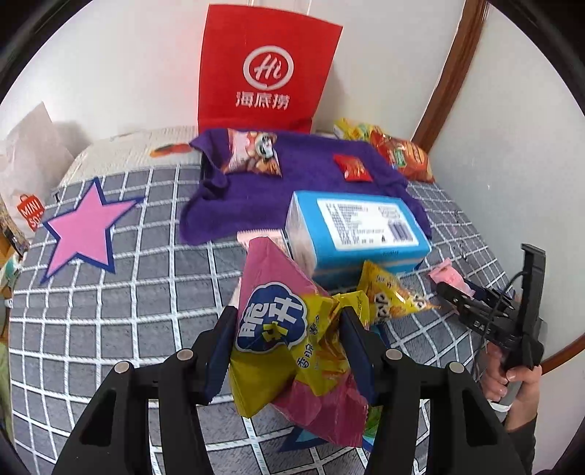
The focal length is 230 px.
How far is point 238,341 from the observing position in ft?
0.314

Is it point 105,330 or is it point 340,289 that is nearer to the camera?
point 105,330

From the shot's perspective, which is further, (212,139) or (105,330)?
(212,139)

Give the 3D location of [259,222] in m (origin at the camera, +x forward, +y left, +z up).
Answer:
(0.254, 0.033, 0.036)

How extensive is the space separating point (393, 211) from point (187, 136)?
40.3cm

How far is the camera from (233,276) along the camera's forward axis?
0.219 m

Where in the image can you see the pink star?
(83, 228)

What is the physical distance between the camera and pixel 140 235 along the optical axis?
0.722 feet

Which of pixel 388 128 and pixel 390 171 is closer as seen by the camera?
pixel 390 171

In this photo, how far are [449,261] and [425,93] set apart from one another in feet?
2.011

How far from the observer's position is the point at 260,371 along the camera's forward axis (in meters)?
0.096

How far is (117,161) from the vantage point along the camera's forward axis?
291 mm

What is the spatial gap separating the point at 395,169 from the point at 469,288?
0.255 meters

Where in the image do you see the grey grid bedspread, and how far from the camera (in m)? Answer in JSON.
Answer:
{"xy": [145, 255], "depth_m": 0.207}

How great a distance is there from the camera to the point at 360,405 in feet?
0.335

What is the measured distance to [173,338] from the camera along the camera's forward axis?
0.167m

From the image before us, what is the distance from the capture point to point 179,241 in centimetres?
22.6

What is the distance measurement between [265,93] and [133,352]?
41.5 centimetres

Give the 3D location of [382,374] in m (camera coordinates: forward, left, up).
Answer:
(0.067, -0.033, -0.043)

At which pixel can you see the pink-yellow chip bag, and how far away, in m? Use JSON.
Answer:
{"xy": [289, 339], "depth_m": 0.094}
